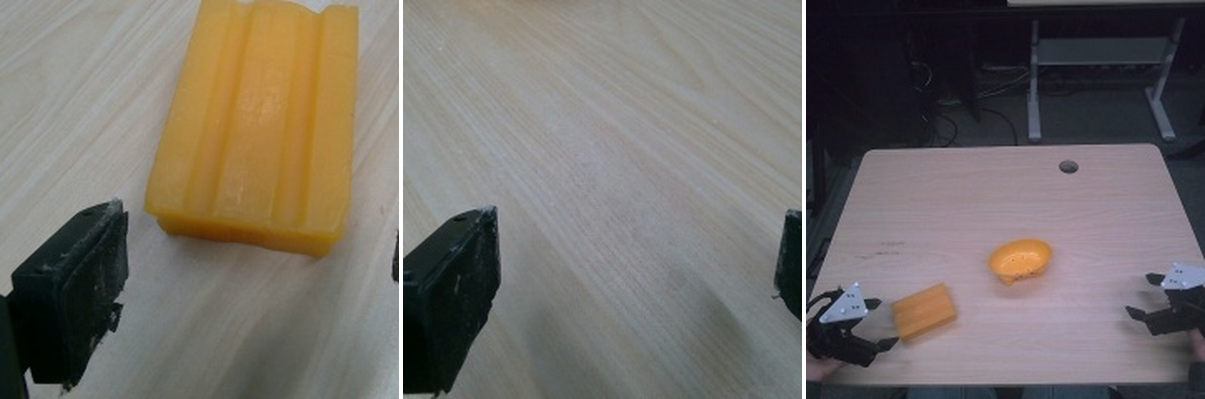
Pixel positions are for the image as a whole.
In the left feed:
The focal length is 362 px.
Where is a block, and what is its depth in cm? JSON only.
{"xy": [260, 125], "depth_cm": 13.6}
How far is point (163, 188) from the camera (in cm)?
12.8
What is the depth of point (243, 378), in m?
0.13
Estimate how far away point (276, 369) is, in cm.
13.2
